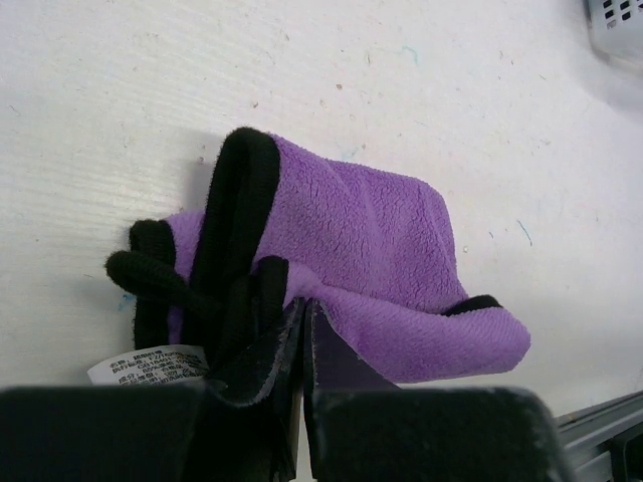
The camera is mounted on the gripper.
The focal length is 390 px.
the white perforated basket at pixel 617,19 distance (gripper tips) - 43.5 cm
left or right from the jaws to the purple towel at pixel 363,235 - right
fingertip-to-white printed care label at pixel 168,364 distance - 5.2 cm
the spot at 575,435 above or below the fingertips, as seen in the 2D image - below
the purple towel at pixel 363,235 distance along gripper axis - 2.4 cm
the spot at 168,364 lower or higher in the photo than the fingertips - lower
